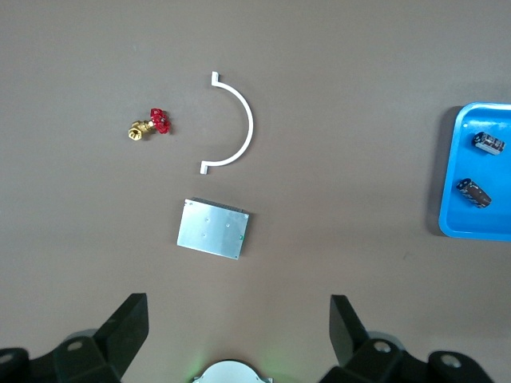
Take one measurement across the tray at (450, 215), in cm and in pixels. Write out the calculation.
Actual size: about 26.7 cm
Opposite edges: (474, 102), (474, 238)
Size in the image = 238 - 102 = 136 px
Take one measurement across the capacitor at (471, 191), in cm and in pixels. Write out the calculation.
Actual size: about 7.0 cm
Opposite edges: (460, 181), (487, 205)
Size in the image = sqrt((487 - 460)^2 + (205 - 181)^2) = 36 px
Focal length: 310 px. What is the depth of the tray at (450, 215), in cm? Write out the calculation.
Depth = focal length * actual size / size in the image = 310 * 26.7 / 136 = 60.9 cm
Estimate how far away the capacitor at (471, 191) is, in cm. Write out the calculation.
Depth = focal length * actual size / size in the image = 310 * 7.0 / 36 = 60.3 cm
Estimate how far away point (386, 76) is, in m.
0.600
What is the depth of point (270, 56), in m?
0.599
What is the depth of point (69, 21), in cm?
60.0
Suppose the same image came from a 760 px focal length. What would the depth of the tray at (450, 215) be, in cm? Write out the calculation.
Depth = focal length * actual size / size in the image = 760 * 26.7 / 136 = 149.2 cm
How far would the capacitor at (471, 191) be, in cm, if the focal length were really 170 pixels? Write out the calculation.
Depth = focal length * actual size / size in the image = 170 * 7.0 / 36 = 33.1 cm
